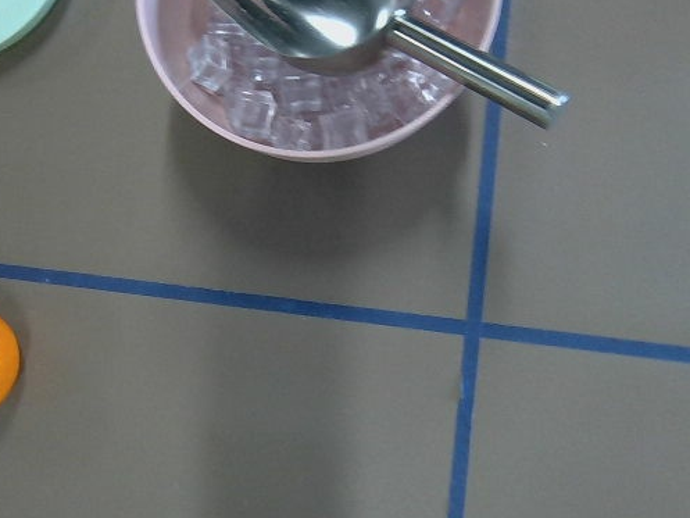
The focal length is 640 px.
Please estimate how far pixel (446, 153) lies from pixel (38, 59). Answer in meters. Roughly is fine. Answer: 0.30 meters.
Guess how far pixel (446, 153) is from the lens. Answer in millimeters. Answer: 431 millimeters.
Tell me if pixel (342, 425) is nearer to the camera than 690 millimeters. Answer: Yes.
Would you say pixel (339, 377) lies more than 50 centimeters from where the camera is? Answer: No.
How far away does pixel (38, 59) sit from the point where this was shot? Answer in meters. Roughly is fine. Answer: 0.45 meters.
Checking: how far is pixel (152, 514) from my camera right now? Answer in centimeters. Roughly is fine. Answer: 41 centimeters.
